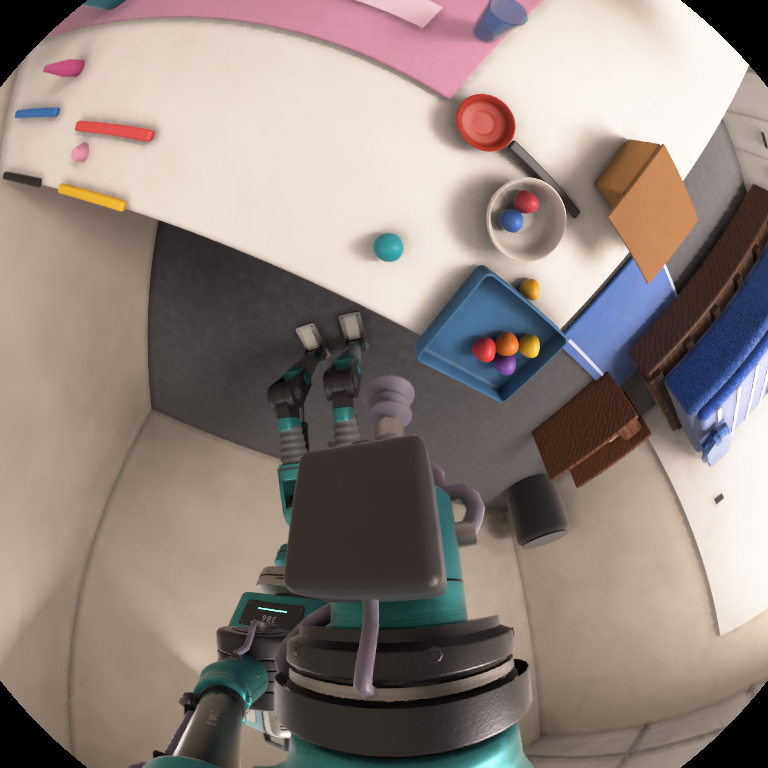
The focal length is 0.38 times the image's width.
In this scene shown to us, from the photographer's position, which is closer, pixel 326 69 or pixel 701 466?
pixel 326 69

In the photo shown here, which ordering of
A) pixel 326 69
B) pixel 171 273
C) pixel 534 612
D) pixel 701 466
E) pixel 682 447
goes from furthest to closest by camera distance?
pixel 534 612 > pixel 682 447 > pixel 701 466 > pixel 171 273 > pixel 326 69

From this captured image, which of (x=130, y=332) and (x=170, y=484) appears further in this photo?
(x=170, y=484)

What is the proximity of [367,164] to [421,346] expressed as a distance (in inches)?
9.21

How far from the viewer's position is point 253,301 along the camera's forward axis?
1.144 meters

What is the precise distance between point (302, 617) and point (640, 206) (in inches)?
31.52

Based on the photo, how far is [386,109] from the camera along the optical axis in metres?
0.202

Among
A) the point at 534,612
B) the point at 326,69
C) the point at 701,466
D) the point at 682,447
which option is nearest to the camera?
the point at 326,69

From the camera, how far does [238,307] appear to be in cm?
115.7

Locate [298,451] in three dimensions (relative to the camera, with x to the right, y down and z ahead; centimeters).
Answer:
(-26.3, 20.8, 85.8)

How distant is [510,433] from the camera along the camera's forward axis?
1.844 metres

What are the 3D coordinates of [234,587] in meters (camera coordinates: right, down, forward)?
(-0.843, 1.148, 1.218)

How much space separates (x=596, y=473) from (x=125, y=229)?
2.845m

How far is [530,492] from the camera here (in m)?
2.192

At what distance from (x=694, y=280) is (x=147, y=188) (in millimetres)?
2137

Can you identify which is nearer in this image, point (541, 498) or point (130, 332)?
point (130, 332)

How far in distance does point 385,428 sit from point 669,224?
1.387 ft

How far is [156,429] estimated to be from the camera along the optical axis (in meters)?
1.536

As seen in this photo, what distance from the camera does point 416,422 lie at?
67.61 inches

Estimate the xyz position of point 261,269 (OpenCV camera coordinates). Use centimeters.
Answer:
(-49.4, -46.2, 104.8)

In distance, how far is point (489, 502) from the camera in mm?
2648

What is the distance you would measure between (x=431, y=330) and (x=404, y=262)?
3.73 inches

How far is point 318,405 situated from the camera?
1594 millimetres
